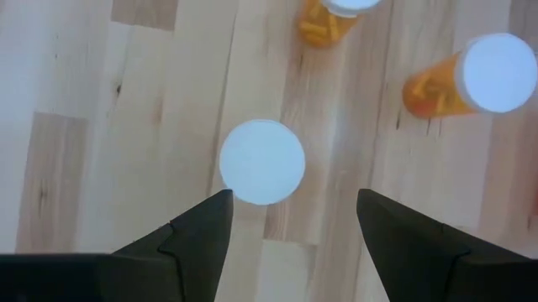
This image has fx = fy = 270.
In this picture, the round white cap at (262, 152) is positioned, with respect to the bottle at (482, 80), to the left.
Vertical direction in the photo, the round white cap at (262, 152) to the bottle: up.
